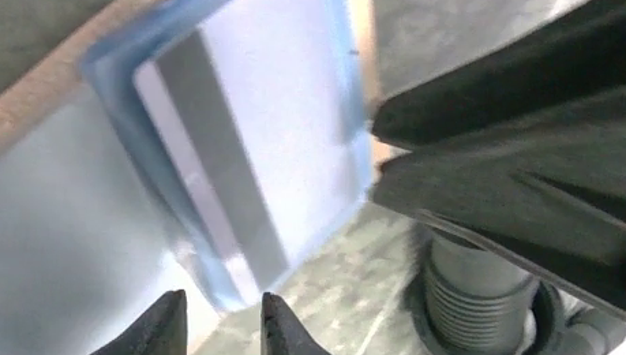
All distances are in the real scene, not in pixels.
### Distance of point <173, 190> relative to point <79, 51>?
3.9 centimetres

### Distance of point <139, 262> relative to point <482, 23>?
16.4 centimetres

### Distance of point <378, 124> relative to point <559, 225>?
5.8 centimetres

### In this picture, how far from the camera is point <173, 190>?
14.2 centimetres

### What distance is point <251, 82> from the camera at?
14.7 centimetres

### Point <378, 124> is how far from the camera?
18.5 centimetres

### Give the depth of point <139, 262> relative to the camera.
14.7 centimetres

